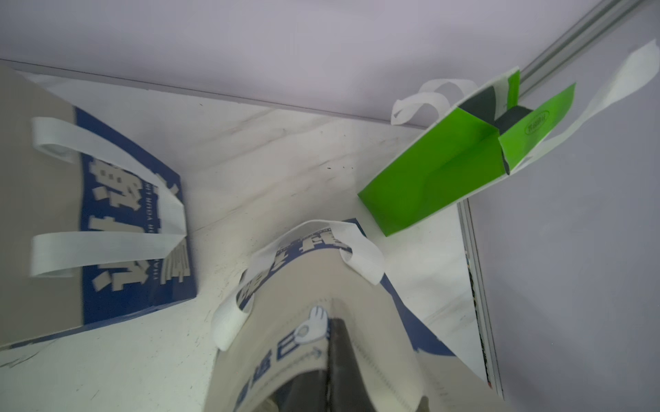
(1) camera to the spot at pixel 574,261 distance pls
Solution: Maybe 0.368 m.
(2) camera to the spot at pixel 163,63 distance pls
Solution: Maybe 0.428 m.
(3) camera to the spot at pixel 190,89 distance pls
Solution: Maybe 0.478 m.
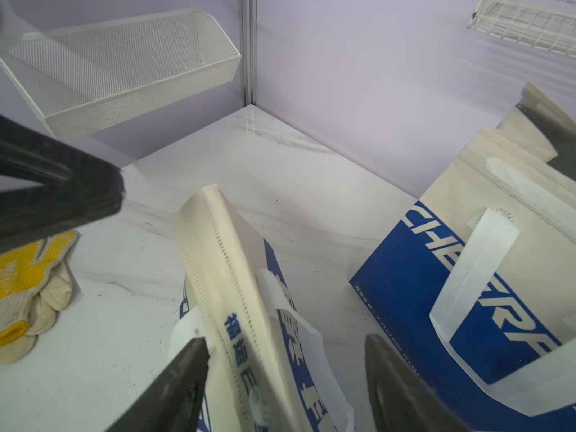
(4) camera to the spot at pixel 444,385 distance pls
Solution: Maybe 0.284 m.
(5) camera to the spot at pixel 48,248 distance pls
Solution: Maybe 0.369 m.
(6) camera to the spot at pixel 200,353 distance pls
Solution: Maybe 0.090 m.
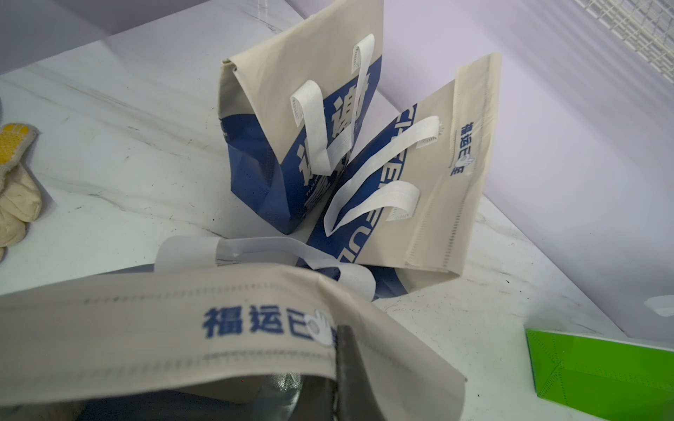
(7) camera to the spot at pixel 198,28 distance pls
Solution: Maybe 0.455 m.
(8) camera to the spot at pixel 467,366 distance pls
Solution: Maybe 0.387 m.
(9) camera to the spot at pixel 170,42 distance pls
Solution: Maybe 0.428 m.
